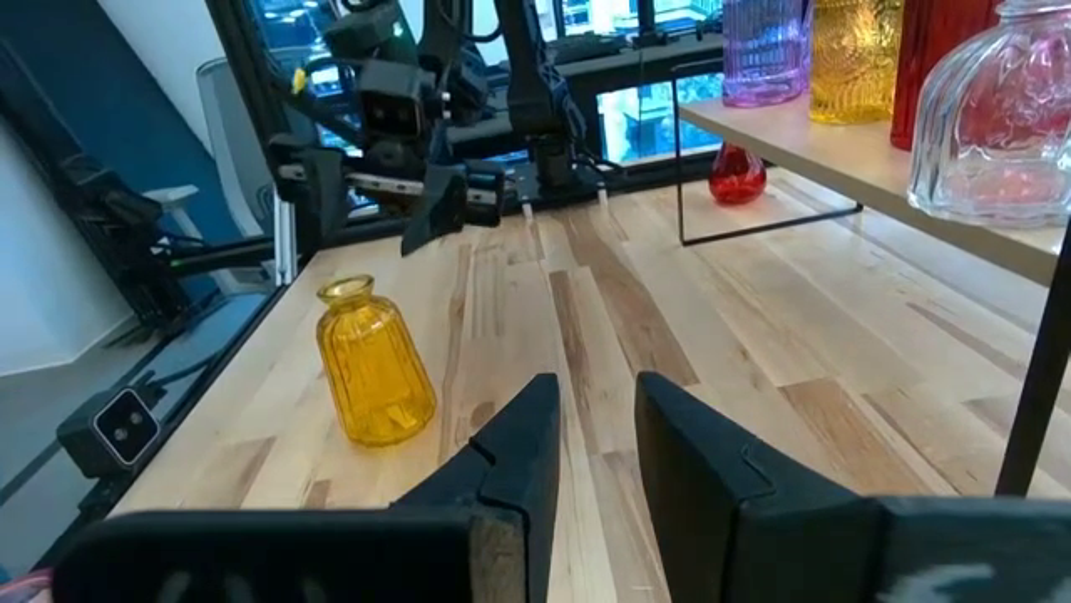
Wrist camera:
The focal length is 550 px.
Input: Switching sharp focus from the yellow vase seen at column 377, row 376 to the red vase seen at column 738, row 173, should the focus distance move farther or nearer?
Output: farther
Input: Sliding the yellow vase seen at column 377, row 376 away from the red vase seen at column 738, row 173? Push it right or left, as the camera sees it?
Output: left
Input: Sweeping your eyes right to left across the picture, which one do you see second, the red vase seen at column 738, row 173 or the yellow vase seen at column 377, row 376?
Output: the yellow vase
